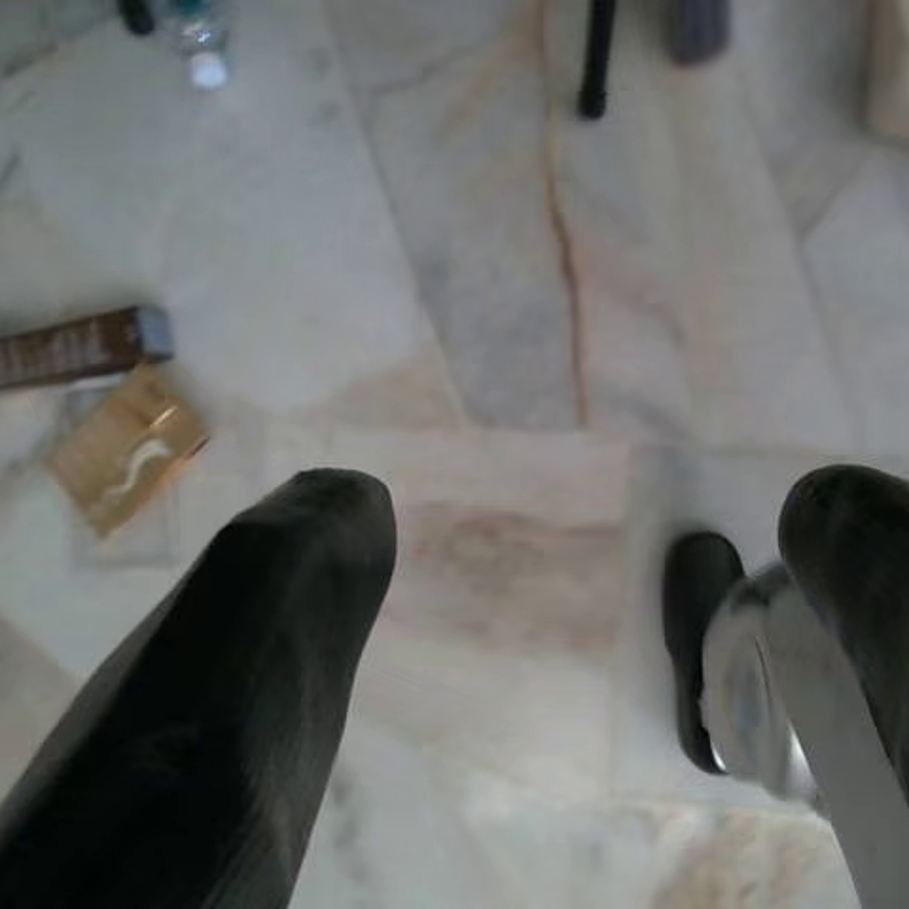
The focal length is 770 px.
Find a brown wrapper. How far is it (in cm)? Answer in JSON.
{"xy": [63, 349], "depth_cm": 67.6}
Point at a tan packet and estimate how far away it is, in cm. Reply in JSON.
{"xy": [129, 445], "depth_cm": 68.2}
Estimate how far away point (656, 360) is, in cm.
66.7
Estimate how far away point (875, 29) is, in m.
0.608
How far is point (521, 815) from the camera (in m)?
0.681
